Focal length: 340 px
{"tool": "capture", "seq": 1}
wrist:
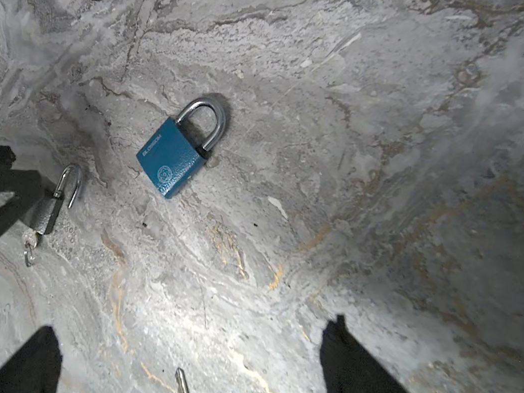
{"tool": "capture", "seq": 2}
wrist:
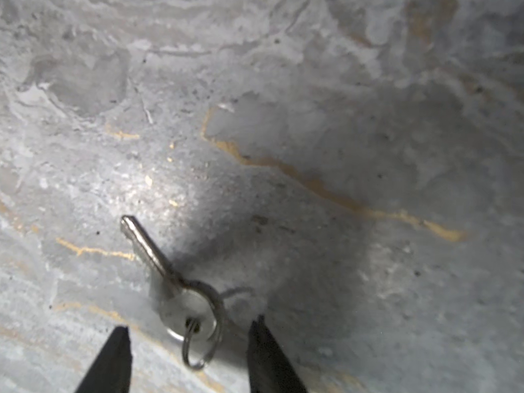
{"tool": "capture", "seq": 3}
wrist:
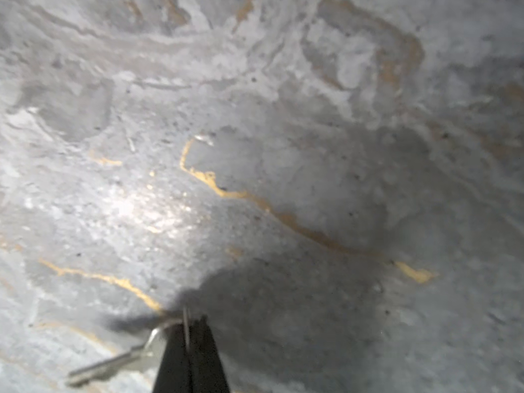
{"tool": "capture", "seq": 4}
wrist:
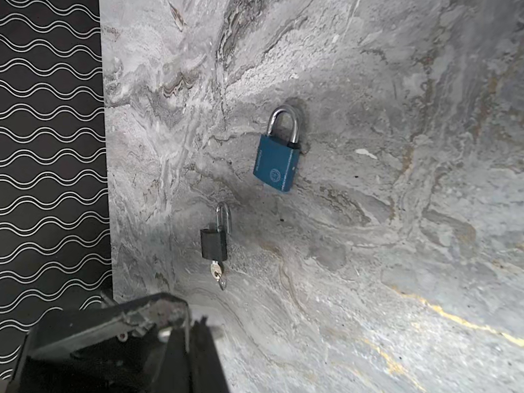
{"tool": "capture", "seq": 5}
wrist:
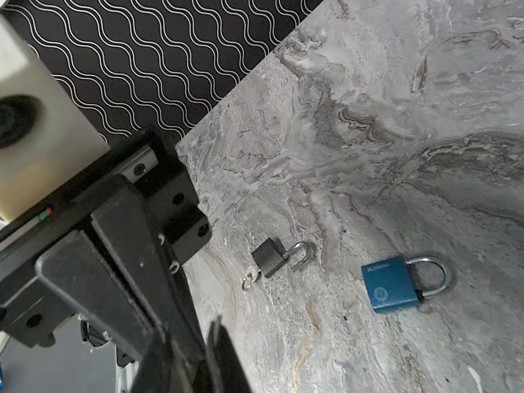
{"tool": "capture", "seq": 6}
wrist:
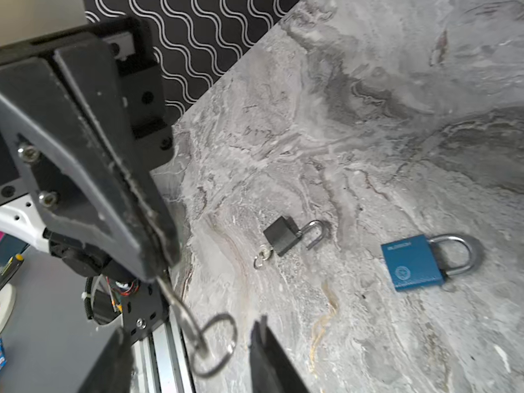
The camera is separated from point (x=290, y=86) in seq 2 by 8.5 centimeters.
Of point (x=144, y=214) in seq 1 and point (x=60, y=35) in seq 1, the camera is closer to point (x=144, y=214) in seq 1.
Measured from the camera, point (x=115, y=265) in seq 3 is 10.3 centimeters away.
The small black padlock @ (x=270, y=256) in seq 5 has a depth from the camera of 39.0 centimeters.
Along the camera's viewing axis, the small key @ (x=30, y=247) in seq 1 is 24.4 centimeters out.
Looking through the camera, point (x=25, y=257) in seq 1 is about 24.5 centimeters away.
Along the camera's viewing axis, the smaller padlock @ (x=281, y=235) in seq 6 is 38.3 centimeters out.
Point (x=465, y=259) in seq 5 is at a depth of 30.9 centimeters.
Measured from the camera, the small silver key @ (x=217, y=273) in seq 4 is 36.7 centimeters away.
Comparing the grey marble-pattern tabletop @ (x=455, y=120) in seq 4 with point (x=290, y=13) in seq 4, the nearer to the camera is the grey marble-pattern tabletop @ (x=455, y=120) in seq 4.
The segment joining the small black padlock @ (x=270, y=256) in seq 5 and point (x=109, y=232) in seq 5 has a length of 28.4 centimeters.
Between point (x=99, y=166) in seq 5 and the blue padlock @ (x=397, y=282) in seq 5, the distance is 25.7 centimeters.
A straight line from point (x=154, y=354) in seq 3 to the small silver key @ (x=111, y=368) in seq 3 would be 1.8 centimeters long.
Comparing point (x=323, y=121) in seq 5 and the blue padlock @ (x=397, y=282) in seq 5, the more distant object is point (x=323, y=121) in seq 5.
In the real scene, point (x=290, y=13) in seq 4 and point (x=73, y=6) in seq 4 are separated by 57.7 centimeters, point to point.
